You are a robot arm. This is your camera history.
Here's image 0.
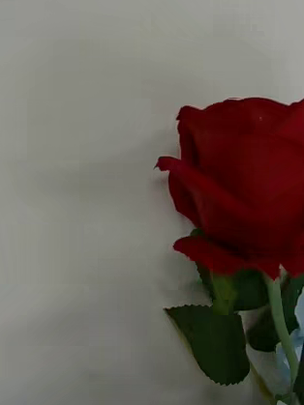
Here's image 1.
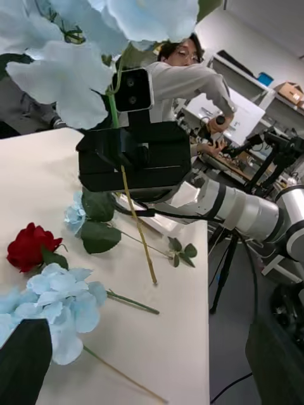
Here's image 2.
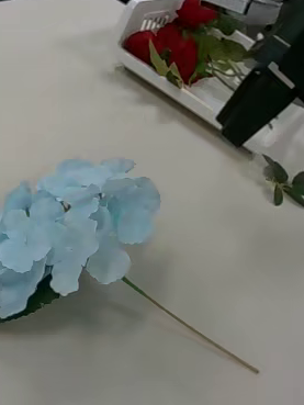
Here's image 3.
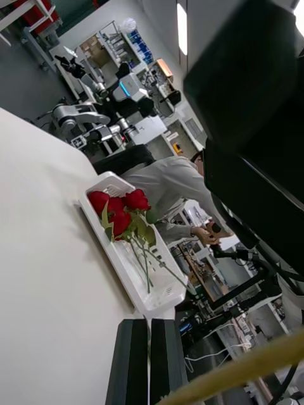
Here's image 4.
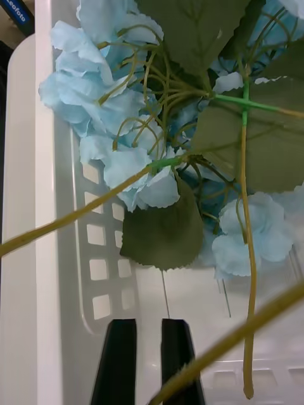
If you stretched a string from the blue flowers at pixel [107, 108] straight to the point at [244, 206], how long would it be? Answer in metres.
0.121m.

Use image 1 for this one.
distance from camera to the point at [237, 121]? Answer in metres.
2.592m.

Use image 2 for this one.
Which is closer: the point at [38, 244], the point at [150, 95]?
The point at [38, 244].

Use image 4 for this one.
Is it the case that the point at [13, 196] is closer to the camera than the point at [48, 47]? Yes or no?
No.

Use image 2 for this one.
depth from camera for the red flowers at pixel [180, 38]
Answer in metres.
0.850m.

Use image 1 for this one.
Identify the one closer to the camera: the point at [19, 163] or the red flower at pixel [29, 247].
The red flower at pixel [29, 247].

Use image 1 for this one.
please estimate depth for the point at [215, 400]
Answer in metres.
1.323m.

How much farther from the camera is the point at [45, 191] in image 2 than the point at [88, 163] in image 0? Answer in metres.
0.204m.

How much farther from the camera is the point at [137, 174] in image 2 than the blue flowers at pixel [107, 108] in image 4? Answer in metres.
0.398m.

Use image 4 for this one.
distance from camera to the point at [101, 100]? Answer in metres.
0.179m.

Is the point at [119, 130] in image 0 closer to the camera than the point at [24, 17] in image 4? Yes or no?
Yes.

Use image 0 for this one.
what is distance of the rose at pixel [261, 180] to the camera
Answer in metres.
0.128m.

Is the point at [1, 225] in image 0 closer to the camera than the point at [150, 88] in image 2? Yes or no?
Yes.

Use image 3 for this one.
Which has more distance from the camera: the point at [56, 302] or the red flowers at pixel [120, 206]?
The red flowers at pixel [120, 206].

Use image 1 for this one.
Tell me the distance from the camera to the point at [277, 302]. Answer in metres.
2.167m.

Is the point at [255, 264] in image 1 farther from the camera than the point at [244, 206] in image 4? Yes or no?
Yes.

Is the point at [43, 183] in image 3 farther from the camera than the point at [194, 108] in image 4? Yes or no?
Yes.

